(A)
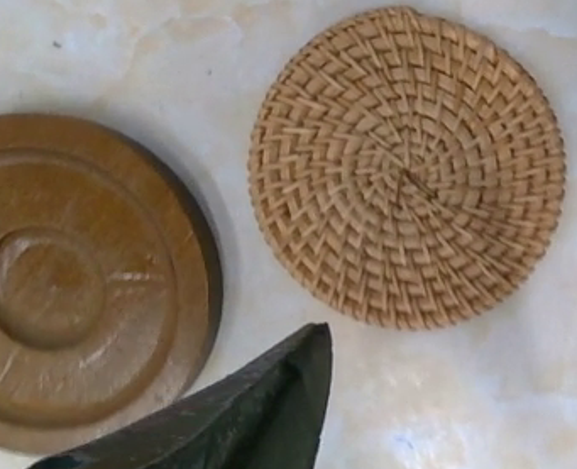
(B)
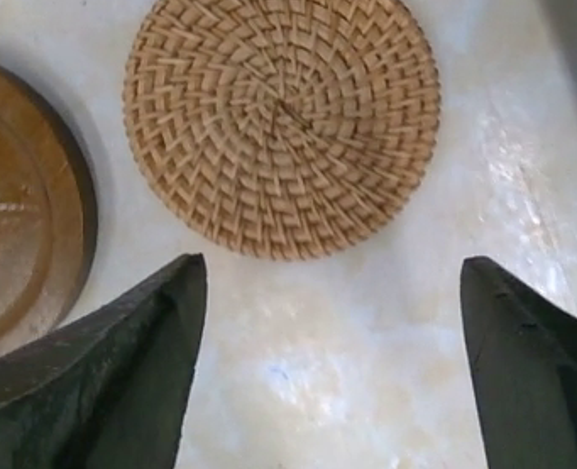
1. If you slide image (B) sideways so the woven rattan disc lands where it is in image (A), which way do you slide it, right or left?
Right
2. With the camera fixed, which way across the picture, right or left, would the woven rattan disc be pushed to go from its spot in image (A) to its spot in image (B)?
Left
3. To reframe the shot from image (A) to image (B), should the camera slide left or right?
Right
